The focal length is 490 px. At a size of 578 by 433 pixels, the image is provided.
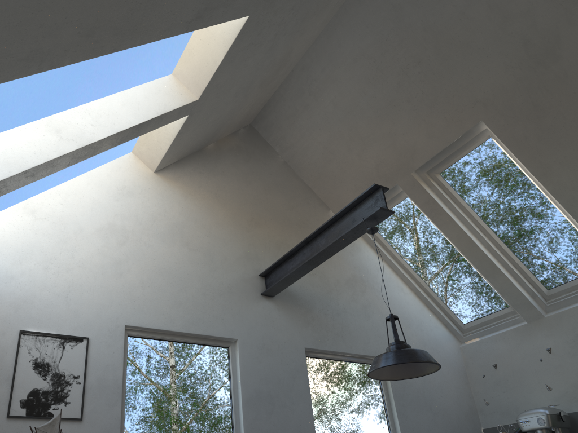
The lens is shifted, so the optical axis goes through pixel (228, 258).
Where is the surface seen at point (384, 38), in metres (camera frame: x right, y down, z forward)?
(1.36, -1.89, 4.23)

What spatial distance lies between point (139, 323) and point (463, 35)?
3.42 meters

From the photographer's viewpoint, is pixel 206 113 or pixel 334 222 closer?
pixel 334 222

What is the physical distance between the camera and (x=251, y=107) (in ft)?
16.4

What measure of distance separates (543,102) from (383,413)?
118 inches

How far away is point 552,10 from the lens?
3490 millimetres

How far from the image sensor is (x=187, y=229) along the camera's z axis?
446cm

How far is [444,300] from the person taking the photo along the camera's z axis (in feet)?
18.1

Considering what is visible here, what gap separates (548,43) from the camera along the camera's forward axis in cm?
360

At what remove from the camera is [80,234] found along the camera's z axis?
394cm

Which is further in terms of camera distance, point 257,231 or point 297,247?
point 257,231

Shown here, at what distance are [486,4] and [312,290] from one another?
275 cm

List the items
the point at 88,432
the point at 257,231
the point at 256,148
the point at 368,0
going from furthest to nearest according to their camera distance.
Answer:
the point at 256,148
the point at 257,231
the point at 368,0
the point at 88,432

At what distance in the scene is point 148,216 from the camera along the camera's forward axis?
14.2ft

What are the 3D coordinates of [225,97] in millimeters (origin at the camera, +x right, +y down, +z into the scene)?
(-7, -1370, 4188)

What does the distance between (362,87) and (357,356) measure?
101 inches

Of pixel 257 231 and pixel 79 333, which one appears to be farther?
pixel 257 231

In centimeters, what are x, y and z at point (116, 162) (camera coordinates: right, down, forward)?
(-99, -87, 442)

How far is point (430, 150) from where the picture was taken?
453cm

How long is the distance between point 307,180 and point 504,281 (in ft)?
7.25

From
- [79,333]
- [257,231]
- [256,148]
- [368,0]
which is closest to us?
[79,333]

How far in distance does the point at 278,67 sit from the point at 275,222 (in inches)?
58.0

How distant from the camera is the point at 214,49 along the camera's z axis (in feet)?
11.3
